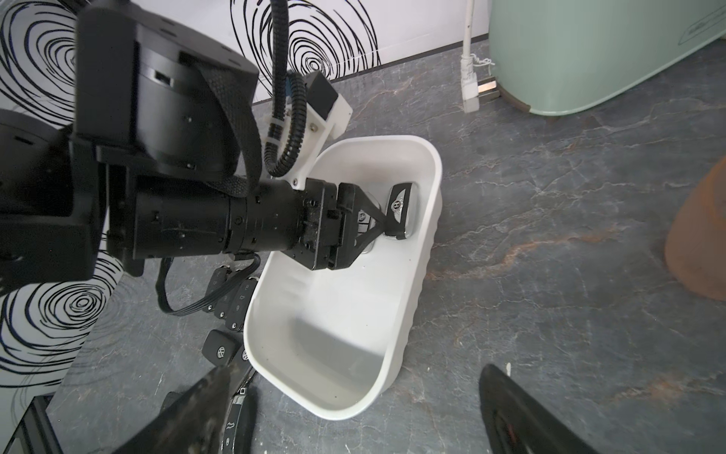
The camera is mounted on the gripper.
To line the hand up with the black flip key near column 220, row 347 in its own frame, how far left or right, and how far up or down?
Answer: left 17.5 cm; down 18.9 cm
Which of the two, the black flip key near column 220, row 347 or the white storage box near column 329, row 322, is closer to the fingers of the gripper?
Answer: the white storage box
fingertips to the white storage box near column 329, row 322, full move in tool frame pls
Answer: left 3.1 cm; down 12.9 cm; forward 14.6 cm
